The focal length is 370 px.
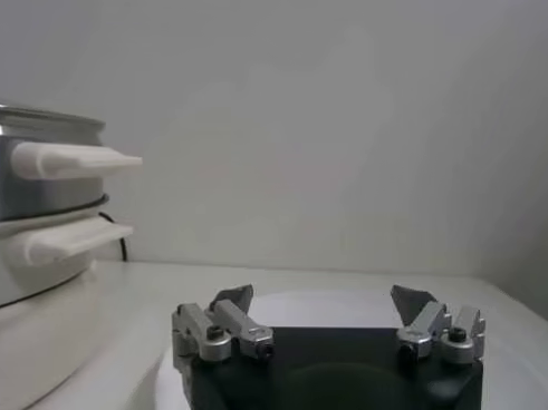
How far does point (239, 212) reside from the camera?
63.6 cm

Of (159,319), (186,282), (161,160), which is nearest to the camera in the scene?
(159,319)

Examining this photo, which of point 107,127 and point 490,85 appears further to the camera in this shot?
point 107,127

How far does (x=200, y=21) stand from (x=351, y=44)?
0.245m

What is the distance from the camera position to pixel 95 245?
28.3 cm

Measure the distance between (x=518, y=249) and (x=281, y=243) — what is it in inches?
16.59

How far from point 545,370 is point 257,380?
1.212ft

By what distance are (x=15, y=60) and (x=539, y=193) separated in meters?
0.913

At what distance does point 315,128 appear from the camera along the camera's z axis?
0.604 m

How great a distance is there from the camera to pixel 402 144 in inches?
23.51

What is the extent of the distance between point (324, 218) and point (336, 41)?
291 mm

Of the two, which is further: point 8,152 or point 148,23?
point 148,23

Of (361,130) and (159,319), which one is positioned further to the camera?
(361,130)

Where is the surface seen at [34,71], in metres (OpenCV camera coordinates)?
(-0.394, -0.220, 0.638)

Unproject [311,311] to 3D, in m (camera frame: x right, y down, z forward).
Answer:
(0.046, 0.128, 0.435)

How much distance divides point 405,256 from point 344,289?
0.484ft

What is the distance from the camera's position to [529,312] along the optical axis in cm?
47.9

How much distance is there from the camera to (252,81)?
1.973ft

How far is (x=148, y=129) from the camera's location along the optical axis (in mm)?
630

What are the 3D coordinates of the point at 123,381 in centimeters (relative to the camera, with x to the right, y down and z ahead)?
(-12.9, 15.3, 32.6)

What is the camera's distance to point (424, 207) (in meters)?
0.612

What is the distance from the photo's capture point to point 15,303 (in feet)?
0.882

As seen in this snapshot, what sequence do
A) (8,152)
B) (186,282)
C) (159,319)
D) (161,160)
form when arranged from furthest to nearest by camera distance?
(161,160), (186,282), (159,319), (8,152)
